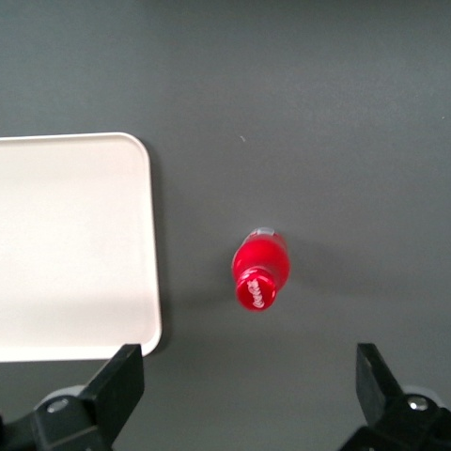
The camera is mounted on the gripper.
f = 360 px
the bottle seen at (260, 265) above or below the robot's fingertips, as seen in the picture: above
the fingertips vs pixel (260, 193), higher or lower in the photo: lower
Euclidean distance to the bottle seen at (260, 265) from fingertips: 11.8 cm
